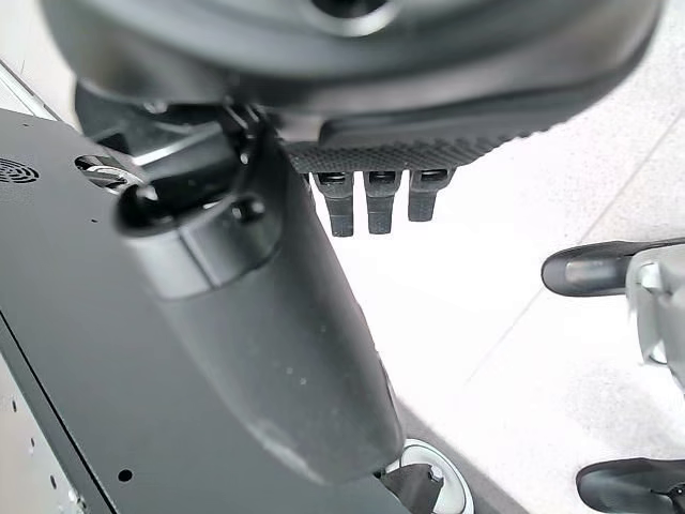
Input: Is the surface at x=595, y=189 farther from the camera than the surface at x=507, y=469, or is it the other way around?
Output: Of the surface at x=595, y=189 and the surface at x=507, y=469, the more distant from the viewpoint is the surface at x=507, y=469.
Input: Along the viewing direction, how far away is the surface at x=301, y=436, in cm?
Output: The picture puts the surface at x=301, y=436 at a depth of 7.8cm.
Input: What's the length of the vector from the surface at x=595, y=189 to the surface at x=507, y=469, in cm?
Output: The vector from the surface at x=595, y=189 to the surface at x=507, y=469 has a length of 43.0cm.
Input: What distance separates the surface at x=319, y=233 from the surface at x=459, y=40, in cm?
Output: The Euclidean distance from the surface at x=319, y=233 to the surface at x=459, y=40 measures 4.1cm.
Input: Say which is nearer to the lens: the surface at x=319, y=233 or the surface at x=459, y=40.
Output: Looking at the surface at x=319, y=233 and the surface at x=459, y=40, the camera sits closer to the surface at x=459, y=40.
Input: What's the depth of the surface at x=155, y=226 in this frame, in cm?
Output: Seen from the camera, the surface at x=155, y=226 lies at a depth of 5.5cm.
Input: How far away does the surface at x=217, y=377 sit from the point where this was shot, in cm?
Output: From where the picture was taken, the surface at x=217, y=377 is about 6.8cm away.
